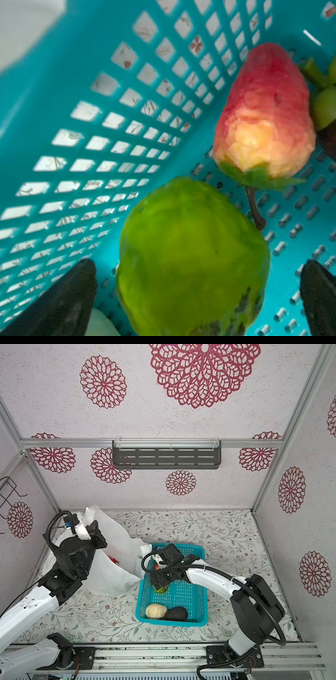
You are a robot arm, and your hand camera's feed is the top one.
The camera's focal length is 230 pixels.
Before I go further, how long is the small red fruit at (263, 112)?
About 5.5 centimetres, I think.
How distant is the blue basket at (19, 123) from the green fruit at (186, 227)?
Straight line: 6.3 centimetres.
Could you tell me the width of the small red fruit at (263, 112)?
Looks like 3.9 centimetres.
